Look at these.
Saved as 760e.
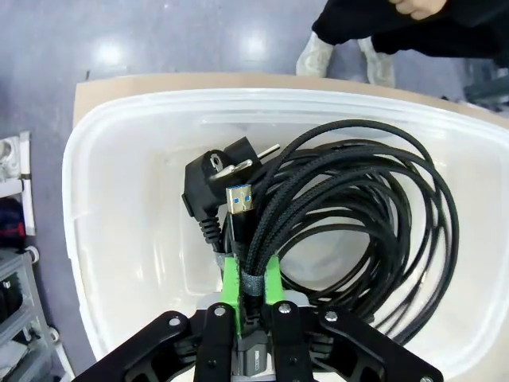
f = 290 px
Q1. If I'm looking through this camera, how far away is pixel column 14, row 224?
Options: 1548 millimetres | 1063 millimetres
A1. 1063 millimetres

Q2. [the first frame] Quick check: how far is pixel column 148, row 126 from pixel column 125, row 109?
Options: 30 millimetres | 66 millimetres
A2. 30 millimetres

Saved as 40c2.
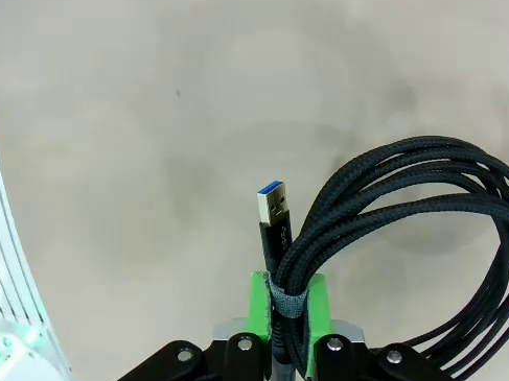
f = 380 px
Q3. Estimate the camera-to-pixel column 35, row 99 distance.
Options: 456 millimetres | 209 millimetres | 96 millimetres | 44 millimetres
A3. 209 millimetres

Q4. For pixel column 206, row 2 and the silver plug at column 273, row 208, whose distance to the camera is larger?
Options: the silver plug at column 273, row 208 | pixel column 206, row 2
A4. pixel column 206, row 2

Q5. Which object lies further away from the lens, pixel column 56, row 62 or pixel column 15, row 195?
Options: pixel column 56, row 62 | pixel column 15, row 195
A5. pixel column 15, row 195

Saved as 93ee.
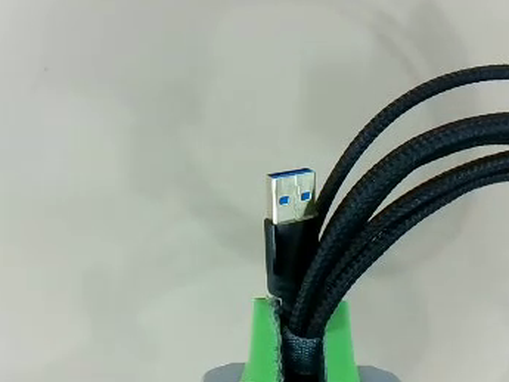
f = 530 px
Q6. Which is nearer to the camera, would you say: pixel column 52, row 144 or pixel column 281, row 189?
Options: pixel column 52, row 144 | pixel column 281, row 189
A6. pixel column 281, row 189

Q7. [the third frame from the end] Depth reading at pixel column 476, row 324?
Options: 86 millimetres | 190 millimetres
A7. 190 millimetres

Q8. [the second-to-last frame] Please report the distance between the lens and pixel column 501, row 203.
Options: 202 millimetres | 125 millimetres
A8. 125 millimetres

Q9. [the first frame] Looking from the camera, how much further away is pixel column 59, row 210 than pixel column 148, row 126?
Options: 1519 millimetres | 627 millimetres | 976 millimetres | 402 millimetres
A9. 976 millimetres

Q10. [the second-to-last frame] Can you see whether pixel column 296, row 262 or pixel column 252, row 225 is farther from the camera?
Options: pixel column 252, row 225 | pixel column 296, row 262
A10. pixel column 252, row 225

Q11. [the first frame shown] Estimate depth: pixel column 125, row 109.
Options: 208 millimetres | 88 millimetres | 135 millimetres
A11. 135 millimetres

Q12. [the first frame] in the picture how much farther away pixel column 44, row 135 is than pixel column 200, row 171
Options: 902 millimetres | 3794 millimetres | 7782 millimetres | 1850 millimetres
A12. 902 millimetres

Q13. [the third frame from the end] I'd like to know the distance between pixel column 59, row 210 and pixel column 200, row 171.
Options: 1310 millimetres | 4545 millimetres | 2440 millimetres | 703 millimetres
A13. 1310 millimetres

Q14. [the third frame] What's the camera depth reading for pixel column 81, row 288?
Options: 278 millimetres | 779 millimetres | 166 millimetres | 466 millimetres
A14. 278 millimetres

